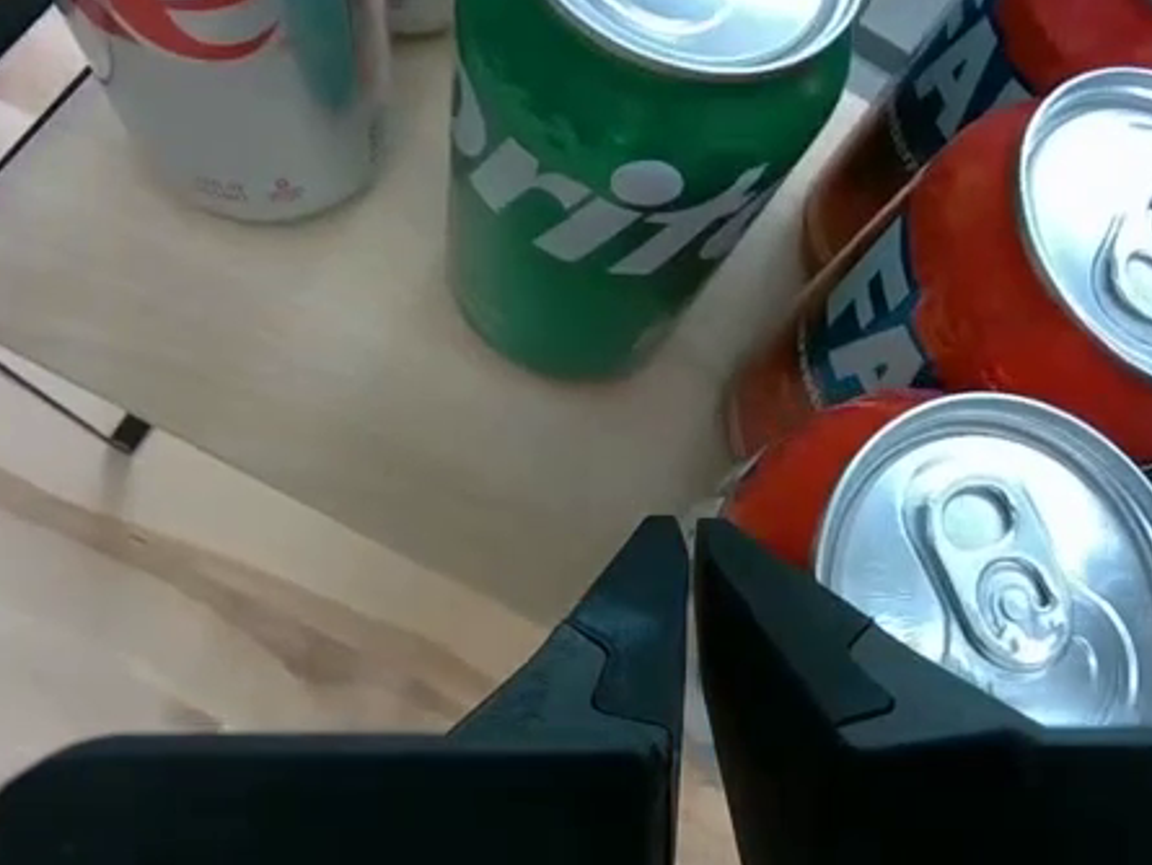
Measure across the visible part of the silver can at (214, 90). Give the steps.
Actual span: about 5.8 cm
Edges: (107, 90), (387, 90)
Span in pixels = 387 - 107 = 280 px
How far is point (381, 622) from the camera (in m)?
0.337
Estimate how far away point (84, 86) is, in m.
0.222
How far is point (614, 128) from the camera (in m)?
0.122
